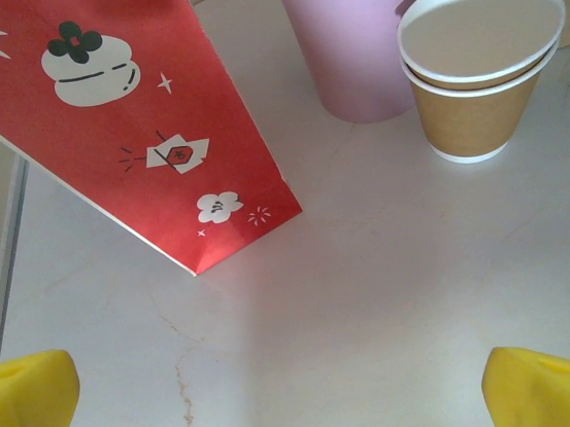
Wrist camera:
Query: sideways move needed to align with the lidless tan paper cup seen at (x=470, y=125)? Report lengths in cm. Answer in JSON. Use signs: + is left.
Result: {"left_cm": -12.5}
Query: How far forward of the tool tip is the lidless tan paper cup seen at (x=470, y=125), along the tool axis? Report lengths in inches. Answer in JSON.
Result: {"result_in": 7.6}
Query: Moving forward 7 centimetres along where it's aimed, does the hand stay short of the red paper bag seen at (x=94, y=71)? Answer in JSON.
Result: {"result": true}
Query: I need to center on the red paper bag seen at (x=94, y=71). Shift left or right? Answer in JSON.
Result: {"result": "left"}
